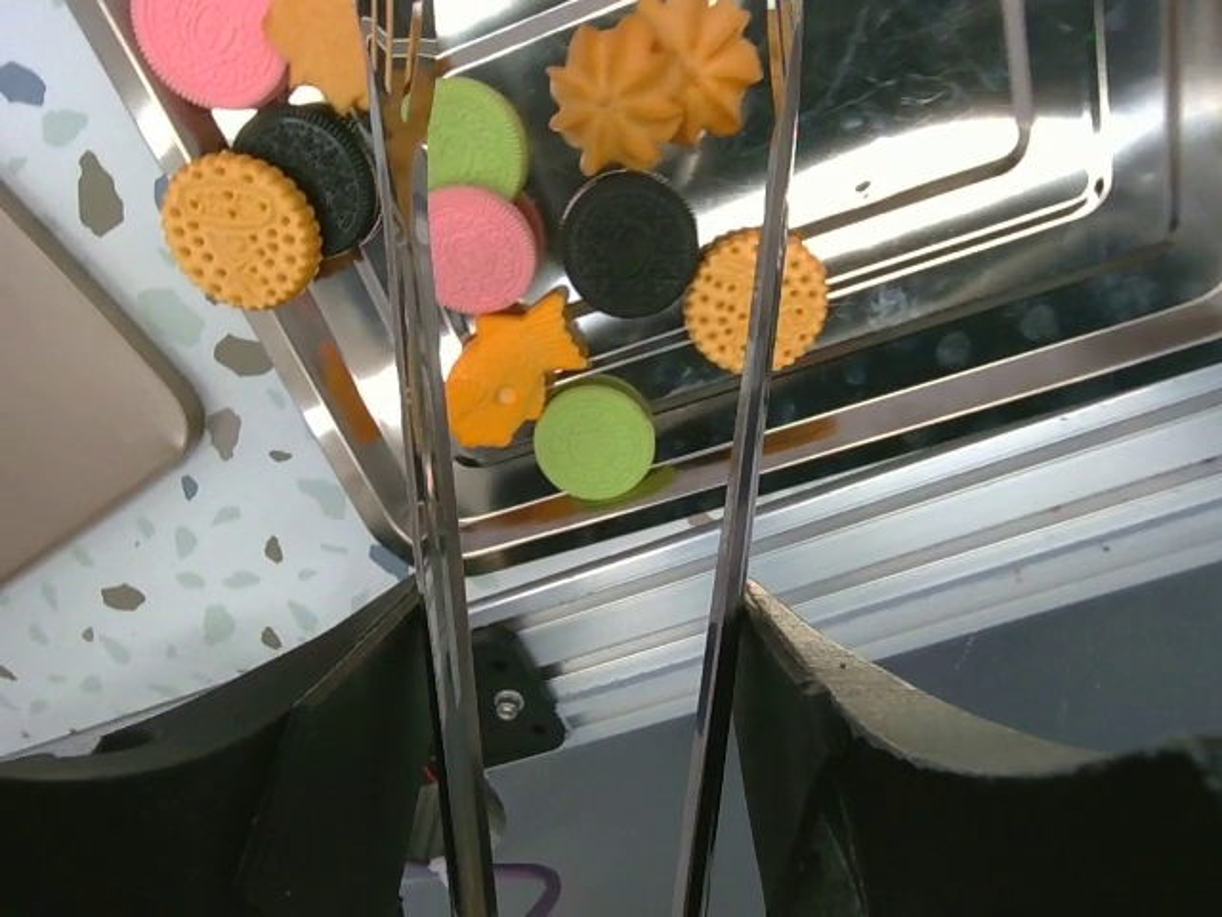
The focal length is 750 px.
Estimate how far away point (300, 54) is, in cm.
21.3
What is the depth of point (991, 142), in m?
0.235
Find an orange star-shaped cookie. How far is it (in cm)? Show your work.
Location: (613, 90)
Opposite edges: (556, 100), (675, 88)
Size in the image = sqrt((675 - 556)^2 + (100 - 88)^2) = 120 px
Real size: about 3.6 cm
Depth = focal length * real size / size in the image = 750 * 3.6 / 120 = 22.5 cm
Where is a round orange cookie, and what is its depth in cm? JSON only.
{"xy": [239, 224], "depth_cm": 22.7}
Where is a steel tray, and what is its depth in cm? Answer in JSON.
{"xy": [986, 167], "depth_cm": 23.8}
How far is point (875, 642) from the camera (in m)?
0.321
